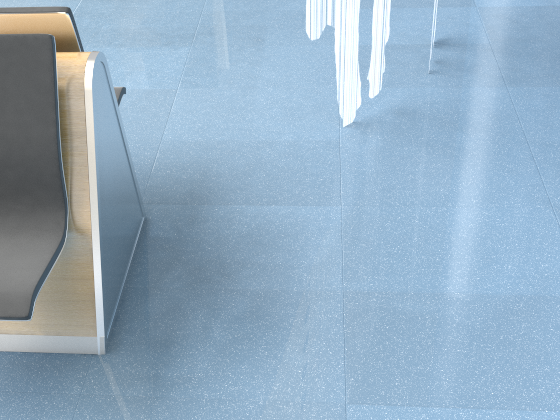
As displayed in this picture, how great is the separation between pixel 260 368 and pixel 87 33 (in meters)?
2.75

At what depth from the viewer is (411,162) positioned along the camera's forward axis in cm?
349

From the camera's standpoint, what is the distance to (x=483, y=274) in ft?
9.49

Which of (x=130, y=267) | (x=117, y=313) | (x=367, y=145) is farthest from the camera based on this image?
(x=367, y=145)

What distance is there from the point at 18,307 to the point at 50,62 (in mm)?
660

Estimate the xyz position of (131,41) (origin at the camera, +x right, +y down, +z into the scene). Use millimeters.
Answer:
(-772, -876, 4584)

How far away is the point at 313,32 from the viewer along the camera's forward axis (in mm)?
3366

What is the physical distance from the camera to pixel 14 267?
2.28 metres

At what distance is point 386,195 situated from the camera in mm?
3295

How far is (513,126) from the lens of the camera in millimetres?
3720

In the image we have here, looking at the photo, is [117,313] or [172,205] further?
[172,205]

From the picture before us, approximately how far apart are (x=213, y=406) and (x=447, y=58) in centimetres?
247

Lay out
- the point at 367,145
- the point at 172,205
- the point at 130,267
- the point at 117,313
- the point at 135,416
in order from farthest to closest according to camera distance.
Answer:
the point at 367,145, the point at 172,205, the point at 130,267, the point at 117,313, the point at 135,416

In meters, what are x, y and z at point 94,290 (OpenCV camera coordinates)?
(-0.54, 0.23, 2.54)

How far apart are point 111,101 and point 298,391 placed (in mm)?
1020

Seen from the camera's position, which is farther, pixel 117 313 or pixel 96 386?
pixel 117 313

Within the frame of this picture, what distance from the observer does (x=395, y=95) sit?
398cm

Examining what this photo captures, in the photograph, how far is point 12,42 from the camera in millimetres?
2328

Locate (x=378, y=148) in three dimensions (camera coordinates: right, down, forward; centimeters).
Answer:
(39, -24, 359)

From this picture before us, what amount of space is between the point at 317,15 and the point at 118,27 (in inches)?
69.0

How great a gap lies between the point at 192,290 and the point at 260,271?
24cm

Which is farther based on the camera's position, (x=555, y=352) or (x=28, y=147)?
(x=555, y=352)

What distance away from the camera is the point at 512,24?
4.63 metres
